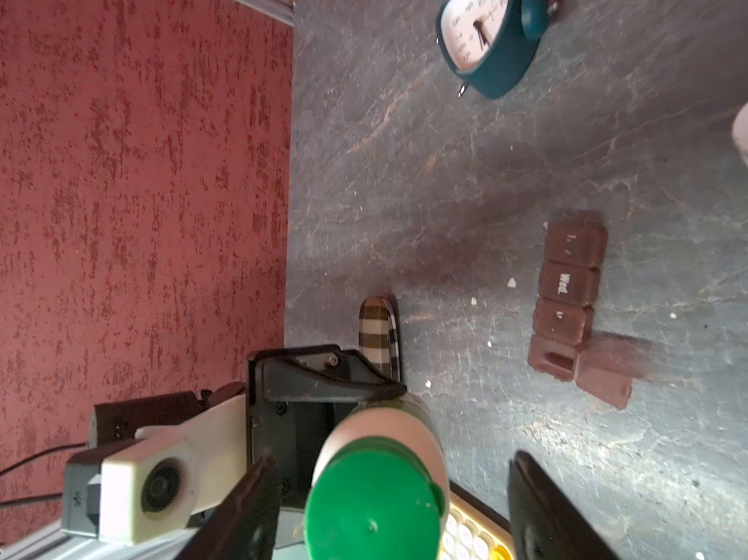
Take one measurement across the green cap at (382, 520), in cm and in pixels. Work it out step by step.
Actual span: about 3.8 cm
Edge pixels: (304, 520), (440, 520)
Apparent span = 440 - 304 = 136 px
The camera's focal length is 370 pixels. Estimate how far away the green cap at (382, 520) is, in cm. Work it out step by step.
Distance from the camera = focal length * actual span / apparent span = 370 * 3.8 / 136 = 10.3 cm
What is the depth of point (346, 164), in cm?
57.4
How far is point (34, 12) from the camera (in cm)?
54.3
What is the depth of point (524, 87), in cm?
34.4
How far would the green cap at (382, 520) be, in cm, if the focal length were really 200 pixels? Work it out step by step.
Distance from the camera = focal length * actual span / apparent span = 200 * 3.8 / 136 = 5.6 cm
